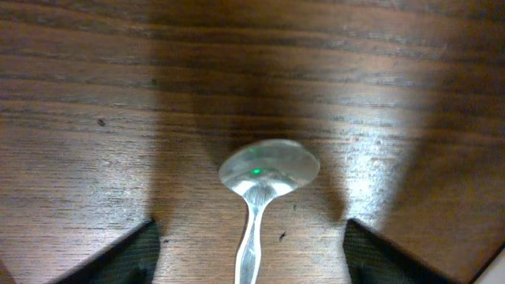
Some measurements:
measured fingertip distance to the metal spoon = 1.3 inches
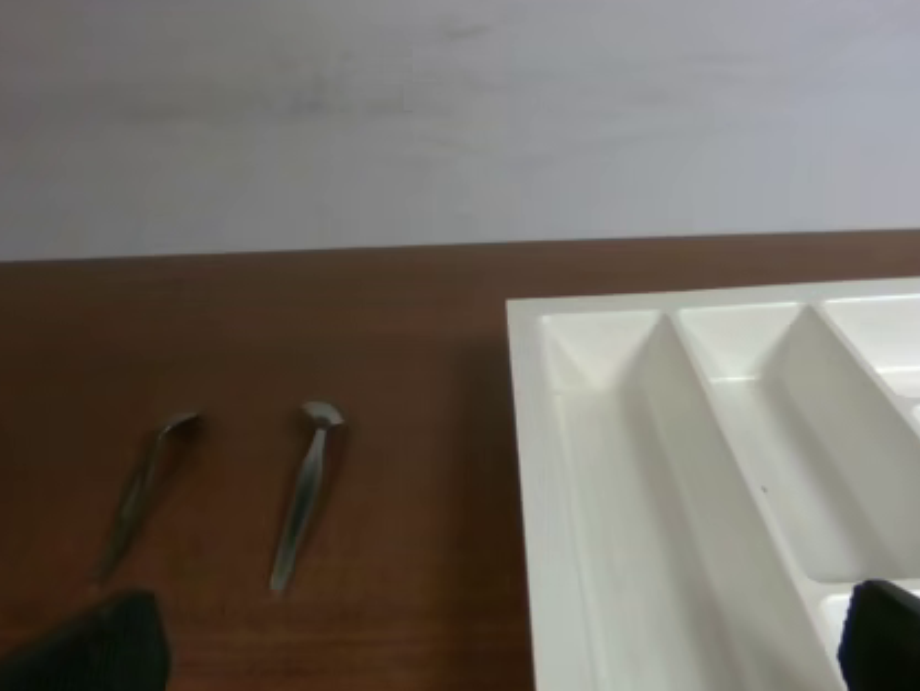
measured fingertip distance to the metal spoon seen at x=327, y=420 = 13.1 inches
